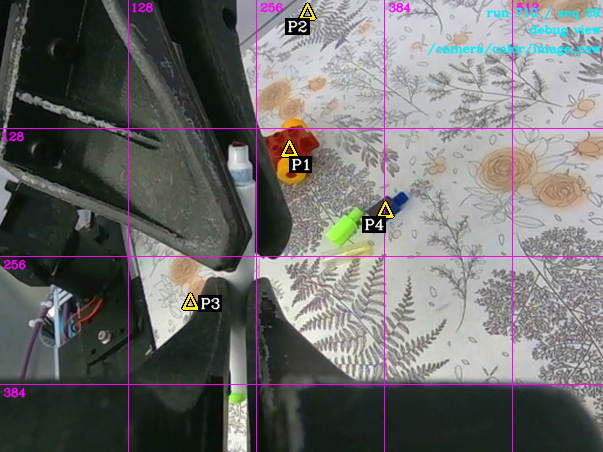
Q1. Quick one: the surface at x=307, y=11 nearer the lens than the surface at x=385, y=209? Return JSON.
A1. {"answer": false}

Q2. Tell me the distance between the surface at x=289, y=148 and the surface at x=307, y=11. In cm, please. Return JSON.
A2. {"answer_cm": 24.9}

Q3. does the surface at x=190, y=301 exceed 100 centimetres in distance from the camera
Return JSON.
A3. {"answer": false}

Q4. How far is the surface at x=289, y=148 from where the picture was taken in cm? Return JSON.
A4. {"answer_cm": 47.7}

